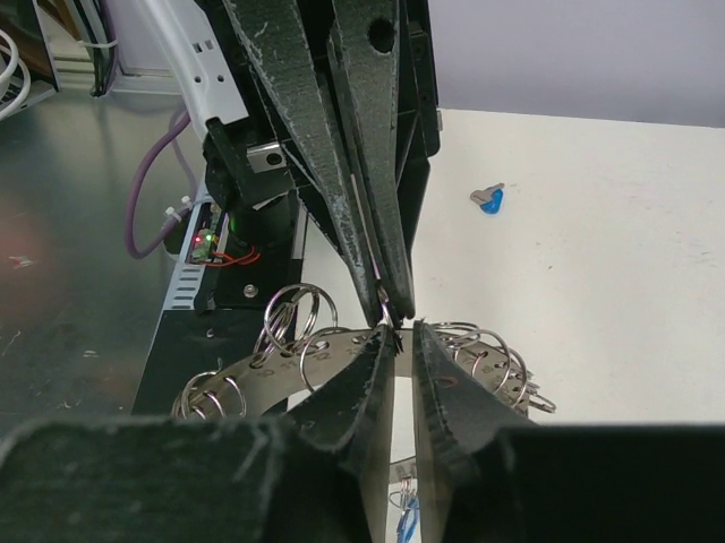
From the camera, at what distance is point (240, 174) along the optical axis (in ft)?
1.422

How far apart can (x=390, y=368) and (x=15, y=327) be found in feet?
1.577

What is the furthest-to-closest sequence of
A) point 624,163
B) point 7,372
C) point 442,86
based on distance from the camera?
point 442,86 > point 624,163 > point 7,372

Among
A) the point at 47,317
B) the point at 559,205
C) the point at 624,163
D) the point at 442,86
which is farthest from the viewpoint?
the point at 442,86

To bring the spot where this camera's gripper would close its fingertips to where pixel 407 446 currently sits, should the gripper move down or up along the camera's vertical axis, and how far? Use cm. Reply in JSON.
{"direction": "down", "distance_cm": 12.8}

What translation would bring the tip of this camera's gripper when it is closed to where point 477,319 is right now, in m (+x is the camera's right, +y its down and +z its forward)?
(0.105, 0.030, 0.339)

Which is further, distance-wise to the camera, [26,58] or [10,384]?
[26,58]

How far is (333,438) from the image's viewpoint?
0.226ft

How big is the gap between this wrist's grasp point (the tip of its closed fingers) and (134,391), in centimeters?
36.4

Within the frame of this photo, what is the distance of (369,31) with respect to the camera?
14.3 cm

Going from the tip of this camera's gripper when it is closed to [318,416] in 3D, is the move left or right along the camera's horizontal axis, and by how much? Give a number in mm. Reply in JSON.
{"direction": "left", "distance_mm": 20}

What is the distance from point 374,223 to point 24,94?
2.237 feet

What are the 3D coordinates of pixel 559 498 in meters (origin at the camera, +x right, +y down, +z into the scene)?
(0.012, 0.014, 0.029)

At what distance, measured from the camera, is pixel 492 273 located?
1.726 ft

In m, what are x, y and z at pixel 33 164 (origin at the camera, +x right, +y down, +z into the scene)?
(-0.385, -0.126, 0.610)

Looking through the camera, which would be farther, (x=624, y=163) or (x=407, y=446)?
(x=624, y=163)

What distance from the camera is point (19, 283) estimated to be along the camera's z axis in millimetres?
504

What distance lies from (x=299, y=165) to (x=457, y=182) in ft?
1.508

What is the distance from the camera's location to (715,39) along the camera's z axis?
0.661 m

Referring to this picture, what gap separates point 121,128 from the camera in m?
0.659

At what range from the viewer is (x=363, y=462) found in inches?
2.54

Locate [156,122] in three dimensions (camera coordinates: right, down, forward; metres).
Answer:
(-0.268, -0.196, 0.669)

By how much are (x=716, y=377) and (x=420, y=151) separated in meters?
0.444

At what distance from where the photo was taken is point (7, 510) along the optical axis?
0.032 meters

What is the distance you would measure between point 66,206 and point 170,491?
0.628 meters

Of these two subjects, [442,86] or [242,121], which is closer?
[242,121]
